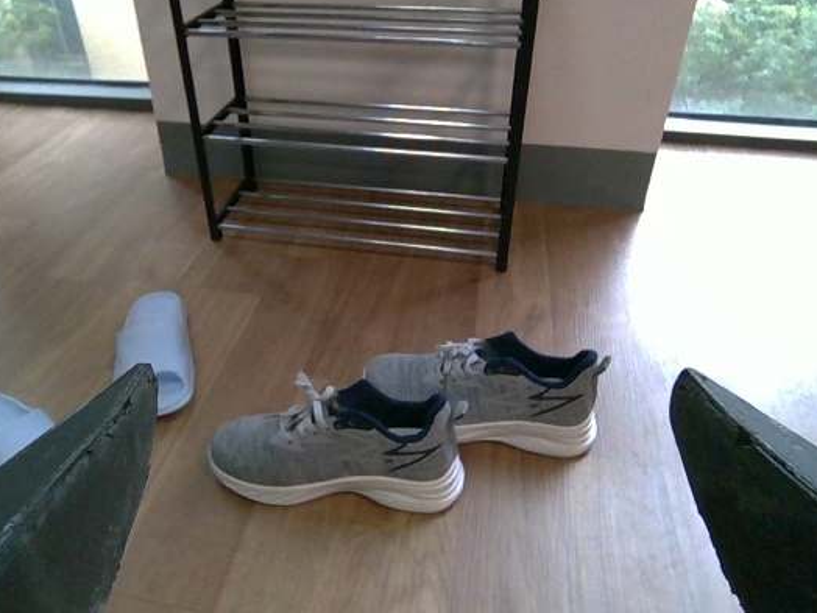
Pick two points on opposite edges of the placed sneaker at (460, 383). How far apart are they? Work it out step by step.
Physical size ~ 26.1 cm
Edge pixels: (366, 370), (594, 403)
Size in the image = sqrt((594 - 366)**2 + (403 - 370)**2) = 230 px
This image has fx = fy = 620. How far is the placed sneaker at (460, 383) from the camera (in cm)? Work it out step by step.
Distance from the camera = focal length * physical size / size in the image = 620 * 26.1 / 230 = 70.4 cm
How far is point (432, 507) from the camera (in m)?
0.64
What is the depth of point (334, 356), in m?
0.83
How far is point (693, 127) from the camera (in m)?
1.45
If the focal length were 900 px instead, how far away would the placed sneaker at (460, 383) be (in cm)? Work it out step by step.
Distance from the camera = focal length * physical size / size in the image = 900 * 26.1 / 230 = 102.1 cm
